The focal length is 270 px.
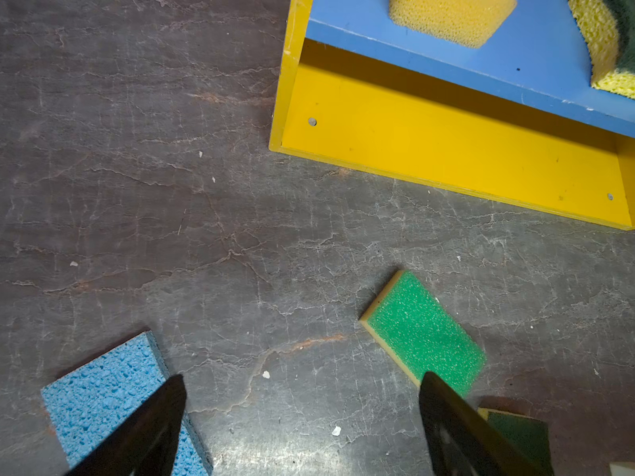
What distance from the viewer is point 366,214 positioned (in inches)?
11.89

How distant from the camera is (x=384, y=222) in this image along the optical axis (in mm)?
306

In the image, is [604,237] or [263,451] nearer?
[263,451]

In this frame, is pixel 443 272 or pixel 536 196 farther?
pixel 536 196

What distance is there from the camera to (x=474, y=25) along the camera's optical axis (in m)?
0.172

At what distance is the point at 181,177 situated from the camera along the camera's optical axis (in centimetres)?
25.7

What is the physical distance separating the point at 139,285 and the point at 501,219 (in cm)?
41.0

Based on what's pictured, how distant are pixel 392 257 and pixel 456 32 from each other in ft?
0.619

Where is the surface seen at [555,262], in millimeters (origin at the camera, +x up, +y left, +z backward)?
(-29, -299, -357)

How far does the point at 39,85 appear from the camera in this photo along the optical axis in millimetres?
240

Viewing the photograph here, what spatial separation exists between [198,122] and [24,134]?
15.2 centimetres

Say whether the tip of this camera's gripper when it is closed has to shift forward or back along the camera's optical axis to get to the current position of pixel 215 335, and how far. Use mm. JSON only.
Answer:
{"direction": "forward", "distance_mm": 140}

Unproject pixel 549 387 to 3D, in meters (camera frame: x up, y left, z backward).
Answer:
(-0.156, -0.256, -0.315)

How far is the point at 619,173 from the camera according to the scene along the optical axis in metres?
0.406

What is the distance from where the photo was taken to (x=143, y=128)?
258 mm

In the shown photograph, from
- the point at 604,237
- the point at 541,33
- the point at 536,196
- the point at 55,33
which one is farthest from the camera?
the point at 604,237

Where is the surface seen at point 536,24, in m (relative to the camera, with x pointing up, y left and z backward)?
(0.151, -0.164, -0.211)

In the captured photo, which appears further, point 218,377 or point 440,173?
point 440,173

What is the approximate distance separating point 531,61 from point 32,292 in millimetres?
417

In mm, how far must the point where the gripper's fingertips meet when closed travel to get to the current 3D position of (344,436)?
194

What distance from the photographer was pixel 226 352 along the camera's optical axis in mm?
235

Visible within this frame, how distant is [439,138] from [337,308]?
0.759 feet

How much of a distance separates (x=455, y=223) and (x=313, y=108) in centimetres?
20.9

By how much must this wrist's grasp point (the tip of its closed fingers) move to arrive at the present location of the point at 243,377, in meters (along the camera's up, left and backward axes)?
(-0.066, 0.061, -0.139)

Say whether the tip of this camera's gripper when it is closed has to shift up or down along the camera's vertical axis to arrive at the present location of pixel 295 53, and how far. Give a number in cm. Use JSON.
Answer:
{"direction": "up", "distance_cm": 16.6}

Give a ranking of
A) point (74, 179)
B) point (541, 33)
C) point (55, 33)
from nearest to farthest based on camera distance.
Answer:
point (541, 33)
point (74, 179)
point (55, 33)

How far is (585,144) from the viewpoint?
40.1 cm
